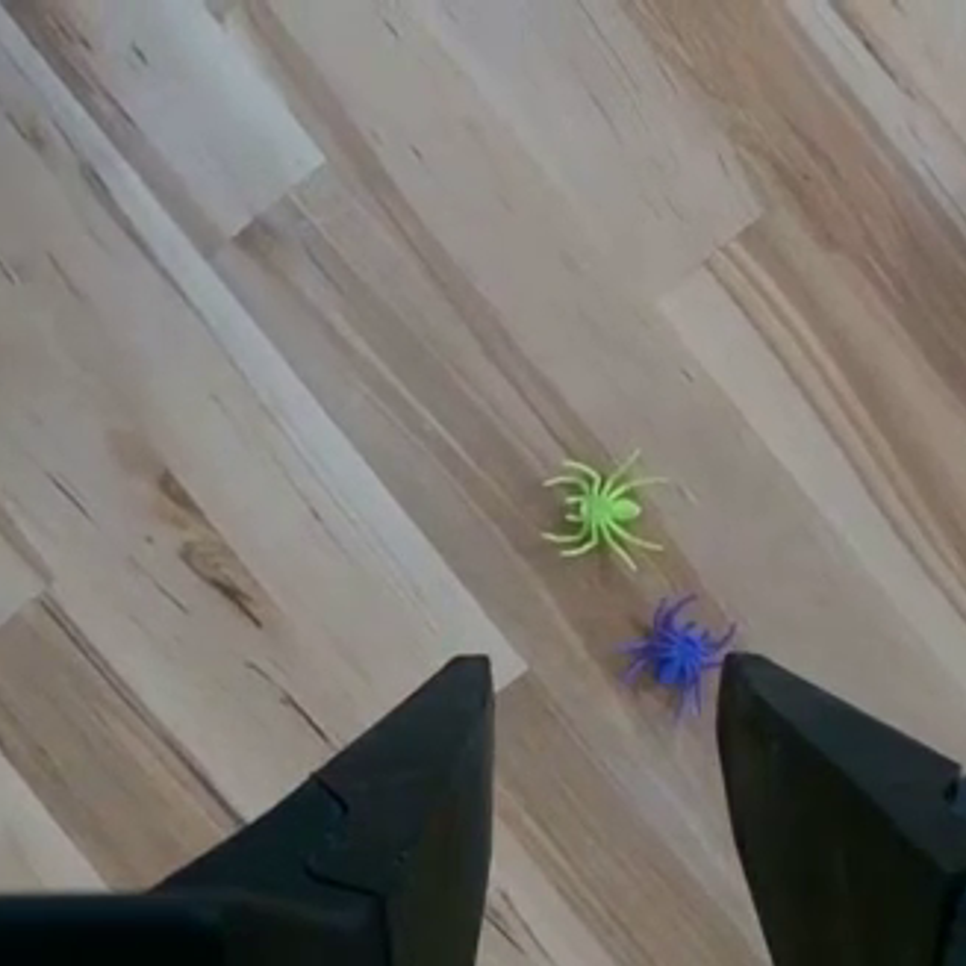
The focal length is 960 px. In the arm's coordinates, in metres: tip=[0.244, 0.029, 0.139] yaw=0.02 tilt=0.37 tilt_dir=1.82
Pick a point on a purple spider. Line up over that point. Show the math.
Purple spider: pixel (678, 649)
Going straight down, the gripper lands at: (617, 600)
Gap right in the image: about 0.017 m
Gap up in the image: about -0.013 m
Image right, in the arm's axes = (cos(yaw), sin(yaw)) = (cos(0.02), sin(0.02)) = (1.000, 0.020)
Image up, in the arm's axes = (-sin(yaw), cos(yaw)) = (-0.020, 1.000)
Move = gap right * image right + gap up * image up = 0.017 * (1.000, 0.020) + (-0.013) * (-0.020, 1.000) = (0.017, -0.013) m
Goal = tip + move = (0.244, 0.029) + (0.017, -0.013) = (0.261, 0.016) m
Distance to move = sqrt(0.017^2 + (-0.013)^2) = 0.021 m
Lined up before moving (within 0.02 m)? 0.021 >= 0.02, so no
